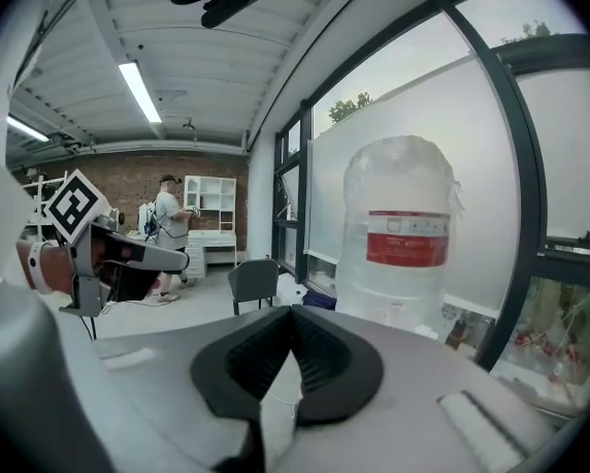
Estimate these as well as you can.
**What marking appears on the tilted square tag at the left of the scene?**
It bears a black and white geometric pattern resembling a fiducial marker.

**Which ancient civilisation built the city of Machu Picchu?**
The Inca civilisation

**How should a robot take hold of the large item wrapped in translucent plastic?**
It should grip the item gently and securely, taking care not to tear or snag the loose wrapping.

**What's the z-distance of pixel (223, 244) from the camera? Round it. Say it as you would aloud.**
Two hundred sixty-five centimetres.

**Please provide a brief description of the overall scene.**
The photo shows a bright indoor workspace with large windows along the right side and a brick wall at the back. A person wearing a cap stands near white shelving, and a dark chair sits in the middle of the floor. Black gripper fingers are in the foreground, with a large item wrapped in translucent plastic beyond them.

